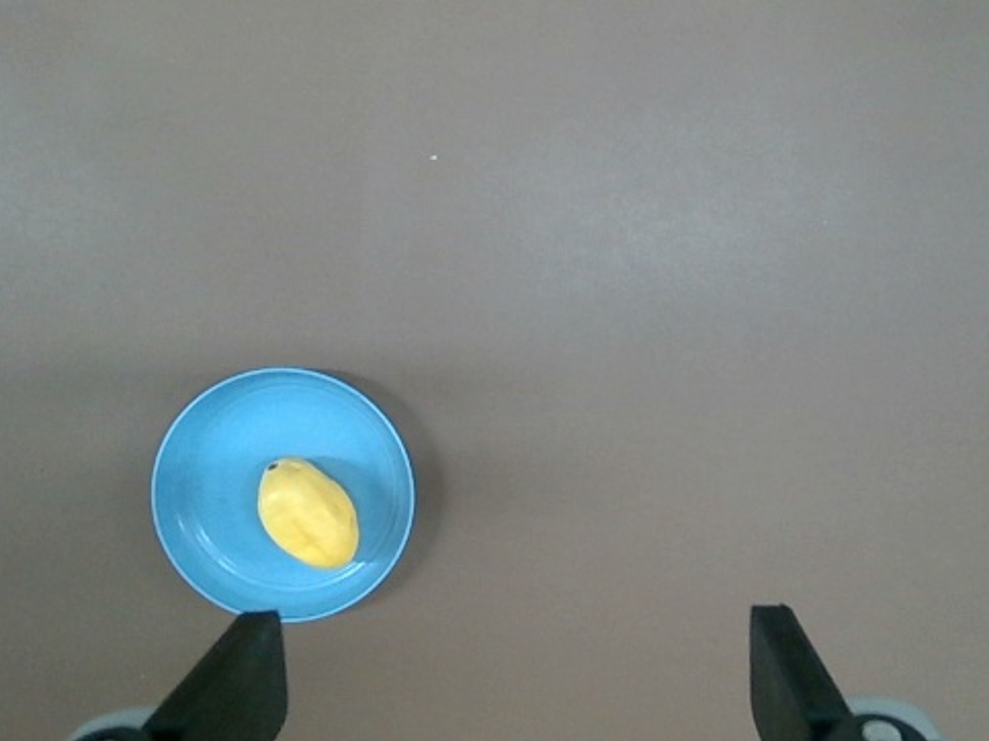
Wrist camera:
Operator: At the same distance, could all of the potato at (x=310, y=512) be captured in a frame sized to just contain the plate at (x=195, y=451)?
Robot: yes
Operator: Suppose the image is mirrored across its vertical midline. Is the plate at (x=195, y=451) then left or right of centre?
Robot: right
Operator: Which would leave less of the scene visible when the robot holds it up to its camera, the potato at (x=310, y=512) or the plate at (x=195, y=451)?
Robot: the plate
